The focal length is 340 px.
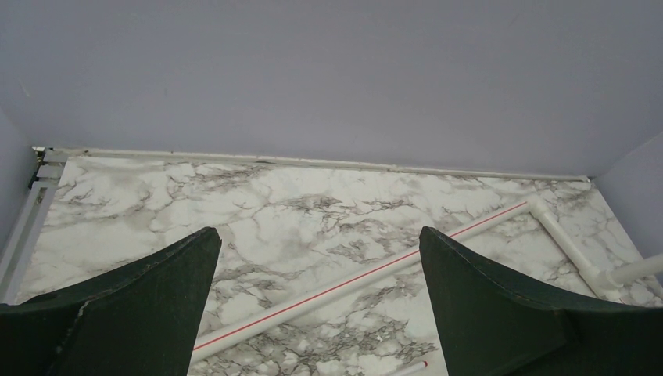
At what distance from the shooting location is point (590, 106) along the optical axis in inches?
24.21

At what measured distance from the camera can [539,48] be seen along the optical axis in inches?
19.23

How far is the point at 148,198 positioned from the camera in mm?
518

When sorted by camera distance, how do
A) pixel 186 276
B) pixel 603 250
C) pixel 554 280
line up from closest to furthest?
1. pixel 186 276
2. pixel 554 280
3. pixel 603 250

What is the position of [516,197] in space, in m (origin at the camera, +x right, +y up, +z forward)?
(0.393, -0.011, 0.728)

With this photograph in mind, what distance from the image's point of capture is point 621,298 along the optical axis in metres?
0.643

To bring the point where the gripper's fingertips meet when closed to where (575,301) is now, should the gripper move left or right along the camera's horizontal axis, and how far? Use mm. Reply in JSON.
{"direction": "right", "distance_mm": 57}

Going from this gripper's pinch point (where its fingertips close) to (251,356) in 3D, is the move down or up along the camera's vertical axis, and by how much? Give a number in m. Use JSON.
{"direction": "down", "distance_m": 0.193}

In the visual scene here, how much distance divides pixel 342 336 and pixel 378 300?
8.0 cm

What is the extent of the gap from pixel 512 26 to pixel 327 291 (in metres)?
0.449

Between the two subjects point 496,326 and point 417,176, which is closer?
point 496,326

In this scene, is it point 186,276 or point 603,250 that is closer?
point 186,276

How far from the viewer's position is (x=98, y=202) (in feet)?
1.626

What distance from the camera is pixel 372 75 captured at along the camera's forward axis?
497mm

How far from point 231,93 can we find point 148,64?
110mm

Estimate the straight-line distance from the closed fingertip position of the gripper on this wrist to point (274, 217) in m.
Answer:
0.417

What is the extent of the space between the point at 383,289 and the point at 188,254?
0.456 meters

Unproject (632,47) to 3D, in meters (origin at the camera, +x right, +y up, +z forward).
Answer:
(0.453, 0.219, 0.509)

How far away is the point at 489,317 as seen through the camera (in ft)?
0.278

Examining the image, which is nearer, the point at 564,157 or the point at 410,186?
the point at 410,186

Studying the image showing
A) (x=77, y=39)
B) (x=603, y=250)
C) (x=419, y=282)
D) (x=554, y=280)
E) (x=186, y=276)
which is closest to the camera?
(x=186, y=276)

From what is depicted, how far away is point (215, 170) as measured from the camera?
0.576 m

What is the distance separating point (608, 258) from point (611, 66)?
1.293ft

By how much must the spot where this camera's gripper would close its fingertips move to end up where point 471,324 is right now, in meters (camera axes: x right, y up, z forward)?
(0.046, -0.019, -0.053)

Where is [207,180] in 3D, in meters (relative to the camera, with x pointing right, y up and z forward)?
(-0.211, 0.019, 0.561)

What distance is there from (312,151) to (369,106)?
0.464 feet

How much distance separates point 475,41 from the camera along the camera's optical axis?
0.467 meters
